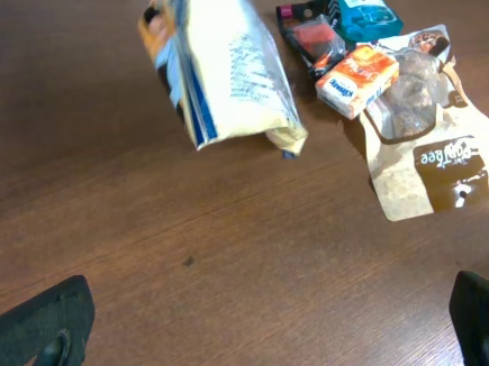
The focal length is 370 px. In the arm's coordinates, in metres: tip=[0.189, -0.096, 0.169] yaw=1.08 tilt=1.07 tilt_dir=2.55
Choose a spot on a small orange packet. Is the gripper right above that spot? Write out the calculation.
Small orange packet: pixel (364, 74)
Spot straight below the gripper: below the picture
Error right in the picture ≈ 0.122 m
Error up in the picture ≈ 0.265 m
Picture right, in the arm's axes = (cos(yaw), sin(yaw)) = (cos(1.08), sin(1.08)) = (0.471, 0.882)
Picture up, in the arm's axes = (-sin(yaw), cos(yaw)) = (-0.882, 0.471)
Move = error right × picture right + error up × picture up = 0.122 × (0.471, 0.882) + 0.265 × (-0.882, 0.471) = (-0.176, 0.232) m
Goal = tip + move = (0.189, -0.096) + (-0.176, 0.232) = (0.013, 0.136) m
Length of the move = √((-0.176)² + 0.232²) = 0.291 m
Lined up (within 0.02 m)? 0.291 ≥ 0.02, so no
